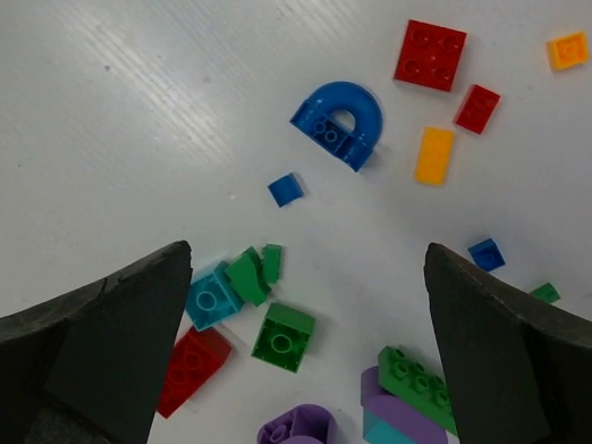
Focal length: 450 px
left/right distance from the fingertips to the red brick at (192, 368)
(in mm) 81 mm to the left
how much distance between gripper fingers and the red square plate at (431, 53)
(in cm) 14.2 cm
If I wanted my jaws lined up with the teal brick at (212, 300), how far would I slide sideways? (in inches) 2.5 in to the left
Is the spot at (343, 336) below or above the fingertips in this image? Below
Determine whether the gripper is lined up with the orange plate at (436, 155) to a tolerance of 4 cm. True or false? False
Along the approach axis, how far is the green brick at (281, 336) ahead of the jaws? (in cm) 3.3 cm
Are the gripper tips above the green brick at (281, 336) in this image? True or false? True
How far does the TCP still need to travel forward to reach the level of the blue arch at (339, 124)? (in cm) 11.0 cm
